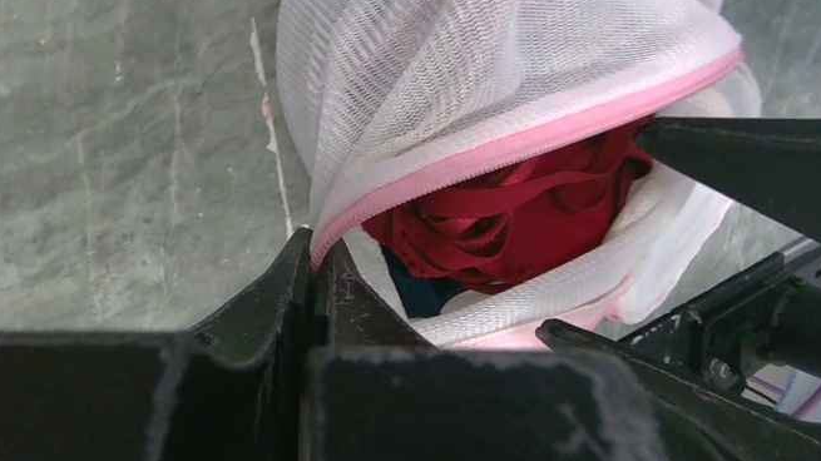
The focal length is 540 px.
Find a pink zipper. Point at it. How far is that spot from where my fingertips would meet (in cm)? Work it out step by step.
Where the fingertips would meet: pixel (321, 240), depth ≈ 14.9 cm
Pink zipper: pixel (557, 134), depth ≈ 11.5 cm
Forward = object depth − fingertip depth = 11.5 − 14.9 = -3.4 cm
Right of the fingertips ≈ 5.2 cm
Down from the fingertips ≈ -2.6 cm
Straight-line distance = √(forward² + right² + down²) = √((-3.4)² + 5.2² + (-2.6)²) = 6.7 cm
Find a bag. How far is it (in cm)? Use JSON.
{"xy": [502, 23], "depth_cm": 12.0}
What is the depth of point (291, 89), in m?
0.161
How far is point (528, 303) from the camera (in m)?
0.162
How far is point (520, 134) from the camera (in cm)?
11.4
